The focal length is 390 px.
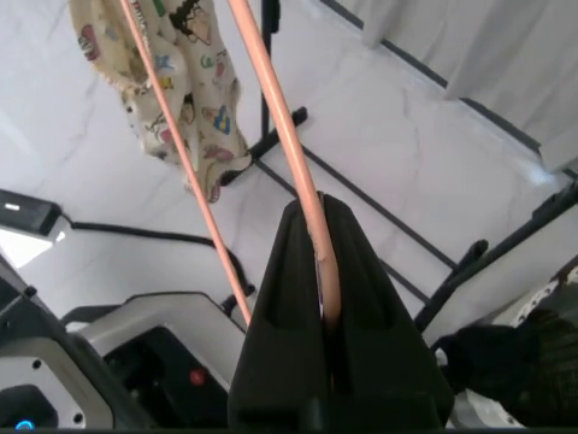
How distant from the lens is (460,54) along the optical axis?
1.348 meters

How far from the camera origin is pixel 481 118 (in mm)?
1399

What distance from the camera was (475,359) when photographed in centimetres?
58.3

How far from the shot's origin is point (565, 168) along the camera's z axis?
4.144 ft

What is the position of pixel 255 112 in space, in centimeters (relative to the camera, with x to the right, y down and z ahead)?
(-11.7, -36.2, 136.3)

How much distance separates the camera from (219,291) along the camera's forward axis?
1.077m

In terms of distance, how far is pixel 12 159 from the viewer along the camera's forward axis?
3.993 feet

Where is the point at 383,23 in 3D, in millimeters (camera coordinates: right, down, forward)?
(346, -711, 1443)

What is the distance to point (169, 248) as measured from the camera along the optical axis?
3.685 feet

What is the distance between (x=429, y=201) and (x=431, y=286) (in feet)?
0.909

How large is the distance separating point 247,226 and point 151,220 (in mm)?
287

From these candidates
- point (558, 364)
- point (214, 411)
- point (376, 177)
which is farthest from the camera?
point (376, 177)

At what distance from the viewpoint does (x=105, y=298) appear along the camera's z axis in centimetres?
105.1

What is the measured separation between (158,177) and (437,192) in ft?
2.917

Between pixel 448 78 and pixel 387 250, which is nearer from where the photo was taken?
pixel 387 250

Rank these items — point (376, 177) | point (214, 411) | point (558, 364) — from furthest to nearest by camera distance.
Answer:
point (376, 177), point (558, 364), point (214, 411)

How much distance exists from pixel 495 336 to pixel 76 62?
1562 mm

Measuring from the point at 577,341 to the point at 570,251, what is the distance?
14.28 inches

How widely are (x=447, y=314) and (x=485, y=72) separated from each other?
813mm

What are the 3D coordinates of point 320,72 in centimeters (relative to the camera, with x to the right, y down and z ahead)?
(11.7, -53.7, 146.6)

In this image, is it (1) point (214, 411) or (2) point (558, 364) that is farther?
(2) point (558, 364)

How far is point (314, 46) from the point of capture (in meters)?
1.523
